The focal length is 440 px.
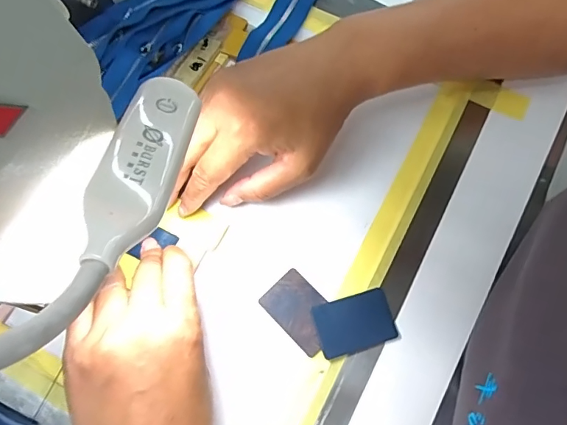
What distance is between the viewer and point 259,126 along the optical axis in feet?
0.843

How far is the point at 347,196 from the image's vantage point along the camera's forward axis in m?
0.331

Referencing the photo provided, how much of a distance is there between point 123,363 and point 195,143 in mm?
132

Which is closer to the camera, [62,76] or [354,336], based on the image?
[62,76]

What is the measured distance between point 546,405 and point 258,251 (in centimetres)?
19.2

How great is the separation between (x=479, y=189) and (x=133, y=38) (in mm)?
289

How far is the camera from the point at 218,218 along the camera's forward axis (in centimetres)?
31.9

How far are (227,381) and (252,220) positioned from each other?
11.0 centimetres

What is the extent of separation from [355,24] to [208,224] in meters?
0.167

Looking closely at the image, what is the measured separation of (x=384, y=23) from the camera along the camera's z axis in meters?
0.285

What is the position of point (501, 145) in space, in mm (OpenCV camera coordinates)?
(169, -52, 342)

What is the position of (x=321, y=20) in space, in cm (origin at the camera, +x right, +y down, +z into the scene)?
(3.3, -16.6, 38.2)

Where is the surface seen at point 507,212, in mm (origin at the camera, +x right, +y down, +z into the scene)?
(162, 0, 320)

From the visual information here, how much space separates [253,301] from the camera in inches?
11.82

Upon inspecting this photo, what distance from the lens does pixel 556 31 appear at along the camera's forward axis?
0.961ft

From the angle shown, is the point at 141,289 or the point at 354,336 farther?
the point at 354,336

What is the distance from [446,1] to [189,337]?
0.872 ft

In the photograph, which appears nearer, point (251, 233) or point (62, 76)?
point (62, 76)

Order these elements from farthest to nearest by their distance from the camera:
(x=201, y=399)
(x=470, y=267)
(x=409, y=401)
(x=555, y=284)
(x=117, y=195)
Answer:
(x=470, y=267) → (x=409, y=401) → (x=201, y=399) → (x=555, y=284) → (x=117, y=195)

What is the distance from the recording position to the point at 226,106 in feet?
0.844

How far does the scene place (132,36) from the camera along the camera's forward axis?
0.344 m

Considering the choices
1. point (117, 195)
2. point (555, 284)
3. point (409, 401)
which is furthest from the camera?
point (409, 401)

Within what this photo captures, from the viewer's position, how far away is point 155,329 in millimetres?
223
